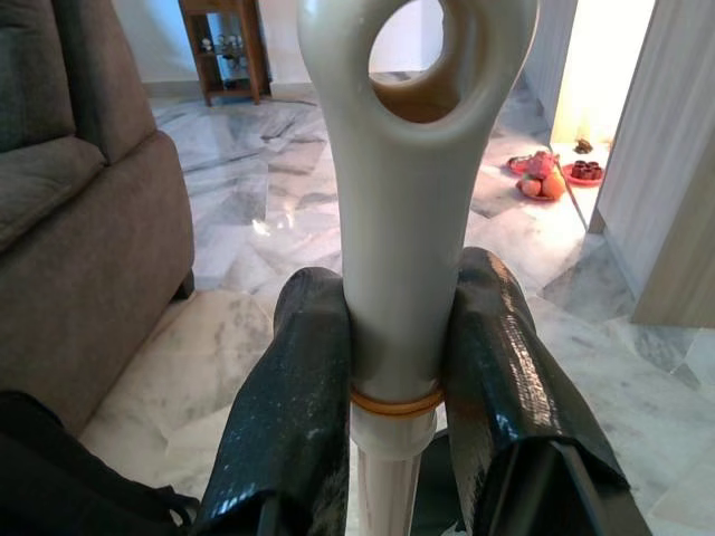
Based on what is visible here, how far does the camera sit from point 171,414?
958mm

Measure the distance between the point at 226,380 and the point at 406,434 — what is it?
998mm

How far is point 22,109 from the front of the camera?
79.6cm

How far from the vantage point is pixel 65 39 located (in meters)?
0.82

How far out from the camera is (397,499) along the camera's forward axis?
134 millimetres

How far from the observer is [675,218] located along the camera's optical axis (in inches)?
35.28

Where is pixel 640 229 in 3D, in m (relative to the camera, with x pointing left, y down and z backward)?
(-0.643, -0.086, -1.048)

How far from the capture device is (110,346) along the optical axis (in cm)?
90.1

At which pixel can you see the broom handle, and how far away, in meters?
[404, 201], 0.067 meters

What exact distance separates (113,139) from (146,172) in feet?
0.30

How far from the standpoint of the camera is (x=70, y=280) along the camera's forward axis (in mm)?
813

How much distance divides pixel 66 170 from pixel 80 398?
0.42 m

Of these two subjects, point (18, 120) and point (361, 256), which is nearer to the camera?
point (361, 256)

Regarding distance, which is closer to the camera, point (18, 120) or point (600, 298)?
point (18, 120)

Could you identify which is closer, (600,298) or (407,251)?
(407,251)

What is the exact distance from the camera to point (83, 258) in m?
0.83

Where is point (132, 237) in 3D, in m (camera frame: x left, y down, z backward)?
(0.464, -0.060, -0.921)

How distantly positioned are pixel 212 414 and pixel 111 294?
1.042 feet
